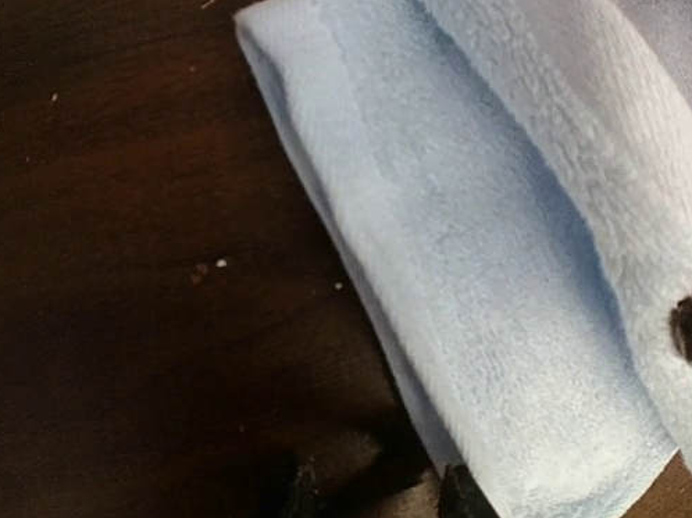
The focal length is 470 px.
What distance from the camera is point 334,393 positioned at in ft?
0.321

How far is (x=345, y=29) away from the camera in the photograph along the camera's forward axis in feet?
0.285

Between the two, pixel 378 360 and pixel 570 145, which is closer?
pixel 570 145

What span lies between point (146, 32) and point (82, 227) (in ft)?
0.141

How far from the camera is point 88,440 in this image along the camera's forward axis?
3.42 inches

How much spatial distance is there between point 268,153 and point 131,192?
0.030 meters

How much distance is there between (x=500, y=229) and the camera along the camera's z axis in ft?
0.311

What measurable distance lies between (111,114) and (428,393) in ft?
0.287

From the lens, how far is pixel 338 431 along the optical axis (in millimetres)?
99

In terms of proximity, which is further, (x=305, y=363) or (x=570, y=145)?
(x=305, y=363)

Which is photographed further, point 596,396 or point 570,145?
point 596,396

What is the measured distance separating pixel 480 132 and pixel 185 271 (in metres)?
0.067

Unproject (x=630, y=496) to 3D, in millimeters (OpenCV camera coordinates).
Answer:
(82, 71, 108)

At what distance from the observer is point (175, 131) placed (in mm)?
89

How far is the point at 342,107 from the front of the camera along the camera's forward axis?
89 mm

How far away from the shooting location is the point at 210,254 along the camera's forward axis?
0.092 m

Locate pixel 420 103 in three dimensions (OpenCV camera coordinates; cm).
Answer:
(1.5, -3.2, 9.1)

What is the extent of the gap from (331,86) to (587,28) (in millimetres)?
50

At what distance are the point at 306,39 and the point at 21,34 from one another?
0.066 meters

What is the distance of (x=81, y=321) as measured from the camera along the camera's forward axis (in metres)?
0.086

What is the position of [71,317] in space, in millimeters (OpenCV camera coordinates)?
(-57, 12, 86)
